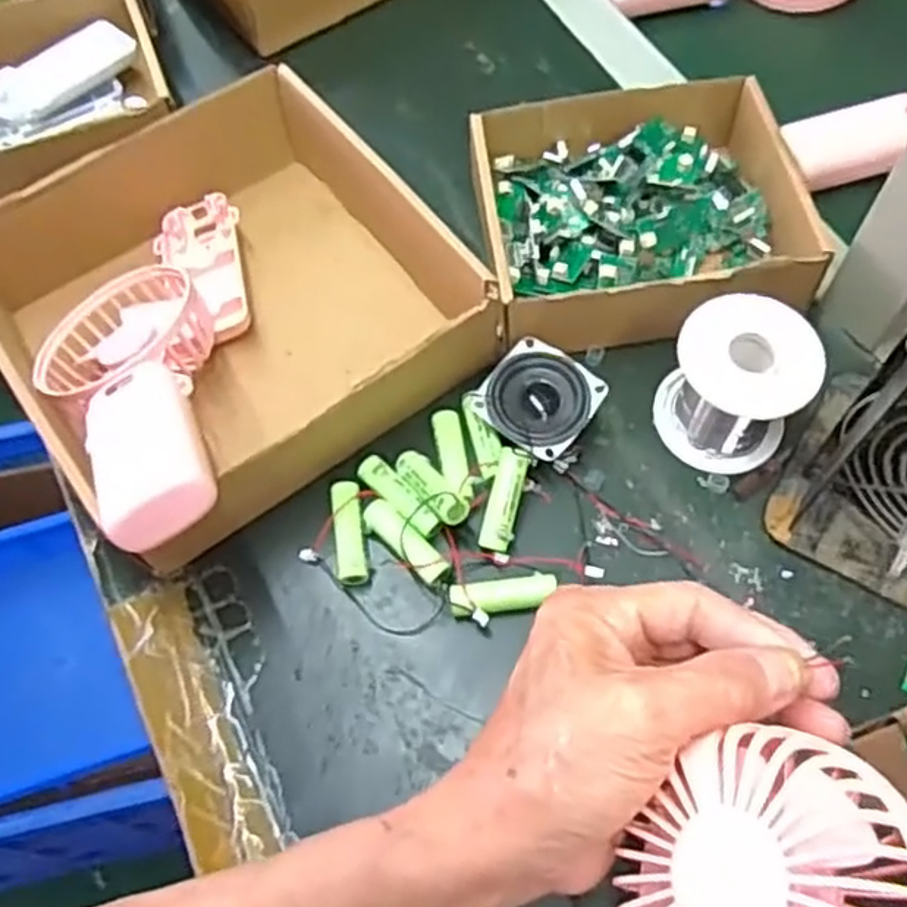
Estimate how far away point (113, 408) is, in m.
0.40
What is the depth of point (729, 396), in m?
0.40
